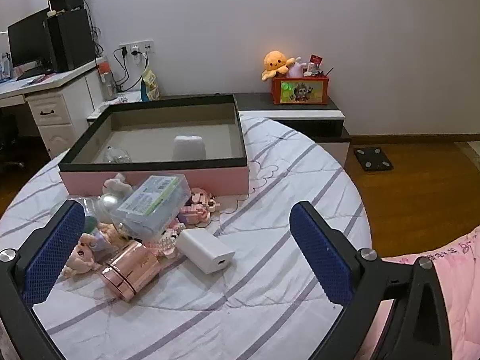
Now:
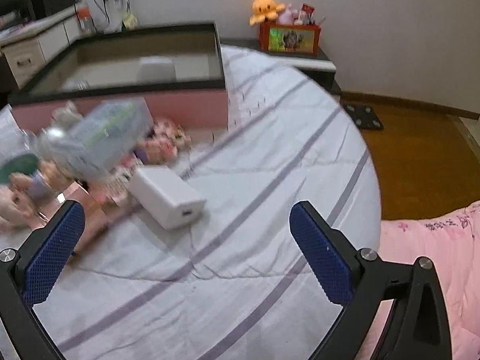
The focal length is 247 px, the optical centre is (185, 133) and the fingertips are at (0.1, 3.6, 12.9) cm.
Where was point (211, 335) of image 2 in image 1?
[240, 345]
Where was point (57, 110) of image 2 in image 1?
[108, 180]
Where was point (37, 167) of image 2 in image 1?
[97, 226]
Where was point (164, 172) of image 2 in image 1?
[202, 232]
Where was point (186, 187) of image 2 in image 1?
[219, 242]
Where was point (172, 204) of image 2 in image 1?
[211, 256]
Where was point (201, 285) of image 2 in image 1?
[233, 312]
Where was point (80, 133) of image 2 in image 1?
[134, 202]
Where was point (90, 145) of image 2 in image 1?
[146, 213]
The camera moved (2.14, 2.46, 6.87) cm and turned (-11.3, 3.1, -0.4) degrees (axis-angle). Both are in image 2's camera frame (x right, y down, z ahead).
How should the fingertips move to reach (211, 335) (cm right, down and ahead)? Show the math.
In image 1: (240, 345)
Lens distortion: too large to triangulate
Depth by eye ≈ 11.2 cm
Right of the camera ≈ 1.6 cm
Down from the camera ≈ 12.3 cm
Offset = (right, down, depth) - fingertips = (1.6, 12.3, 11.2) - (0.1, 3.6, 12.9) = (1.5, 8.7, -1.7) cm
Is that point where the fingertips would close? no
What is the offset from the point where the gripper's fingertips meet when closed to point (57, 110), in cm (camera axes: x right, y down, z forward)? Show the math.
In image 1: (108, 180)
Lens distortion: too large to triangulate
Depth by eye ≈ 26.7 cm
Right of the camera ≈ -15.5 cm
Down from the camera ≈ -2.8 cm
Offset = (right, down, depth) - fingertips = (-15.5, -2.8, 26.7) - (0.1, 3.6, 12.9) = (-15.6, -6.4, 13.8) cm
Is that point where the fingertips would close? no
